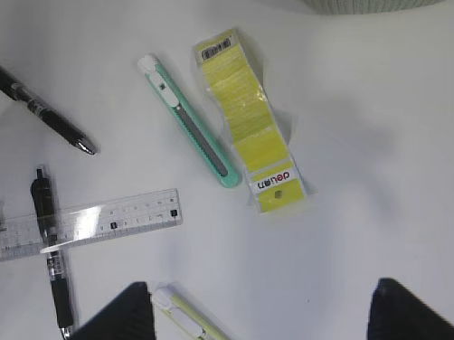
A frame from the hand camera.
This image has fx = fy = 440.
Suppose the lens faces south horizontally: is the ruler near (150, 212) more to the east or west of the image centre? Format: JSON
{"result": "east"}

If this photo were cropped to just its right half, would most of the ruler near (150, 212) survive the crop? Format: JSON
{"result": "no"}

